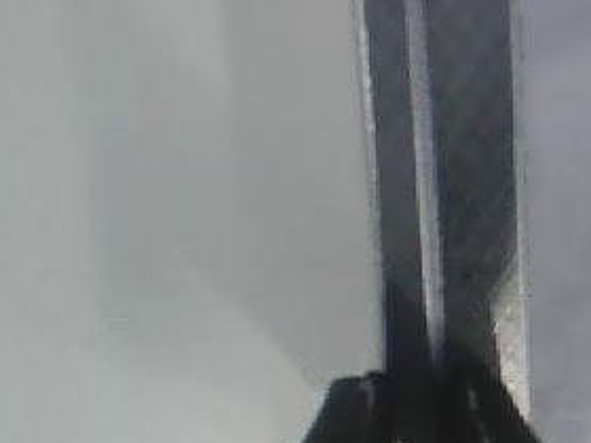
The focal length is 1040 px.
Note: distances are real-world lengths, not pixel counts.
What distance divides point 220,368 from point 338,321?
0.016 metres

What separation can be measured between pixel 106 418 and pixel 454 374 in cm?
4.5

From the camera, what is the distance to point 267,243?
0.124 meters

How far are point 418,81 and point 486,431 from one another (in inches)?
1.51

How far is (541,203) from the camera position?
117 mm

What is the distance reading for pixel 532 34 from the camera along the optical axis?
11.0cm

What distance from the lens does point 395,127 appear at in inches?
4.55

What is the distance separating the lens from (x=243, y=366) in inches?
5.13

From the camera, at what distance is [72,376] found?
0.435 feet

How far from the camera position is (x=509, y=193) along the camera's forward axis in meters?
0.116

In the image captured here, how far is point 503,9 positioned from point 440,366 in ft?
0.141

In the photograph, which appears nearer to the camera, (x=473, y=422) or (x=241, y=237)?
(x=473, y=422)

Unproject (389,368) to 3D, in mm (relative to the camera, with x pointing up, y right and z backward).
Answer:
(-18, 11, -125)

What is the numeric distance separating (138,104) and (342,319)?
35mm

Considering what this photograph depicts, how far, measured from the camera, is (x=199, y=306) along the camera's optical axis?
0.421ft

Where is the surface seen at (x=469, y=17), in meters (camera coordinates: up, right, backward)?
(0.022, 0.019, -0.110)

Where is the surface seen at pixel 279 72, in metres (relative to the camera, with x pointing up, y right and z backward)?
(0.017, -0.002, -0.116)

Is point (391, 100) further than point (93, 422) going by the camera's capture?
No

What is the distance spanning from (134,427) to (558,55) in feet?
0.229

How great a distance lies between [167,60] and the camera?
0.118m
